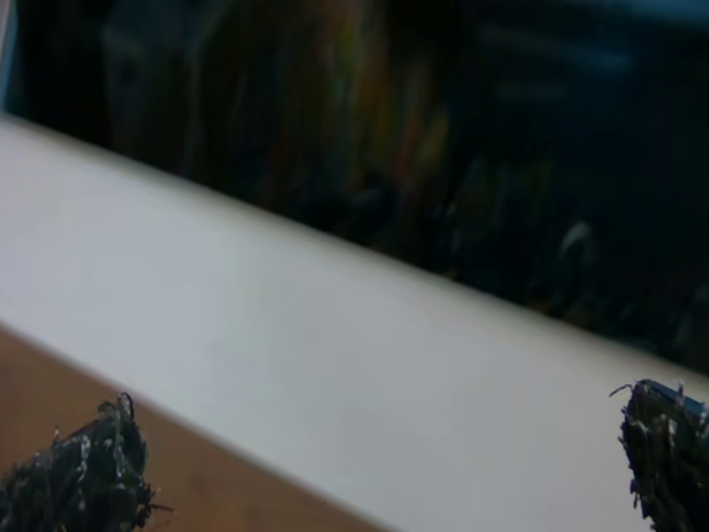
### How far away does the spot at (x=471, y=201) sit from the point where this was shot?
roughly 71.7cm

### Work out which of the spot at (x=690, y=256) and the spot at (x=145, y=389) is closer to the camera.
the spot at (x=690, y=256)

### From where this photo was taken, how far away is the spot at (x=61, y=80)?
roughly 93.2cm

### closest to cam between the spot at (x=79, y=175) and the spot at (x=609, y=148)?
the spot at (x=609, y=148)

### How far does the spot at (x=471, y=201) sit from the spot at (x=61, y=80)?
roughly 81.5cm

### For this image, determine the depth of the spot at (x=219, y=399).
roughly 79.9cm

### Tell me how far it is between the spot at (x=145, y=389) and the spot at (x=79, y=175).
roughly 40.0cm

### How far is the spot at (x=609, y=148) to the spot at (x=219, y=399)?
roughly 71.0cm

